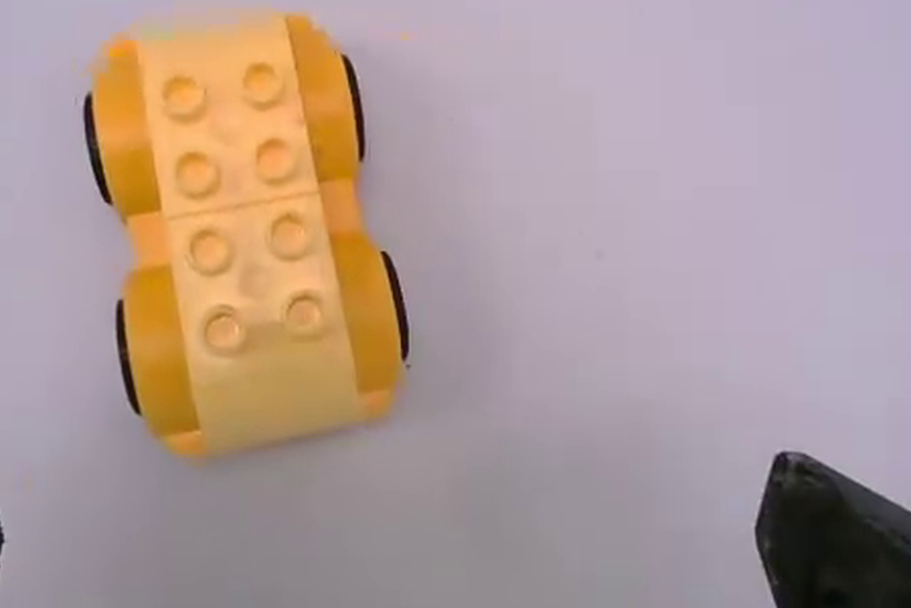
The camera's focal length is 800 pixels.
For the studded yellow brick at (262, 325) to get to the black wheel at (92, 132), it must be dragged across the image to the left.
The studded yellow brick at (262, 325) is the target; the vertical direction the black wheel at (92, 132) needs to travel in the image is down.
